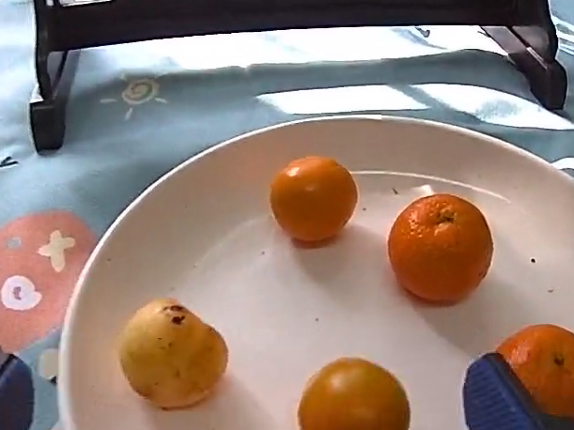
which way does the white plate located at <266, 295> need to move to get to the pale yellow fruit located at <172, 352>? left or right?
left

Check this for me: is the pale yellow fruit located at <172, 352> wider than 5 cm? Yes or no?
no

